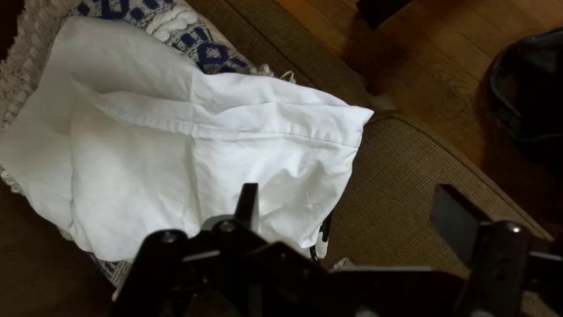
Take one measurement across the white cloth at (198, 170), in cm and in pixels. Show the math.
Real size: about 33.4 cm
Endpoints: (21, 109), (327, 215)
Size in the image = sqrt((327 - 21)^2 + (215 - 109)^2) = 324 px
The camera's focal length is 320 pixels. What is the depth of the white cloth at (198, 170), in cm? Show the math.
Distance = focal length * real size / size in the image = 320 * 33.4 / 324 = 33.0 cm
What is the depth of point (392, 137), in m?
0.417
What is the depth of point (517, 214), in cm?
39.6
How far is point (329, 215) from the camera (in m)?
0.316
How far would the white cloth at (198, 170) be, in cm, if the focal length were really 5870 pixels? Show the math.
Distance = focal length * real size / size in the image = 5870 * 33.4 / 324 = 605.1 cm
